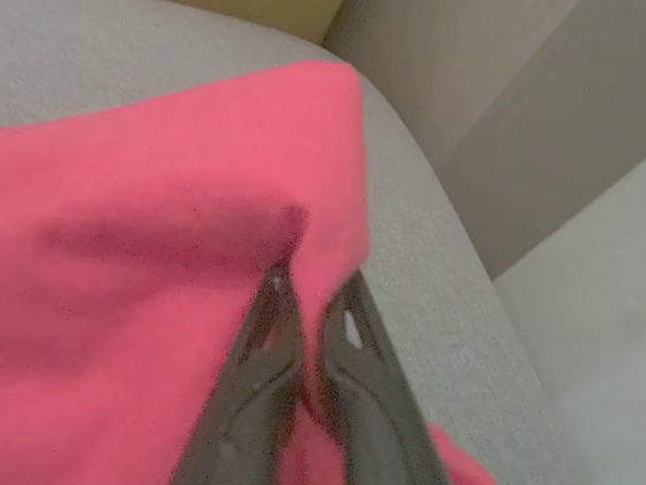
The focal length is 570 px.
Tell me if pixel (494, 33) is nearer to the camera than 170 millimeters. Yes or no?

no

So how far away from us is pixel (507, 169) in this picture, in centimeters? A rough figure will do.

48 centimeters

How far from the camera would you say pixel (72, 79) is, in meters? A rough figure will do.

0.27 meters

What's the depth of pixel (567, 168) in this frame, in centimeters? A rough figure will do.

52 centimeters

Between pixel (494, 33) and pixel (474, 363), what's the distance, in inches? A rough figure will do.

9 inches

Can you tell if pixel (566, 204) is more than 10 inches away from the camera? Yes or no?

yes

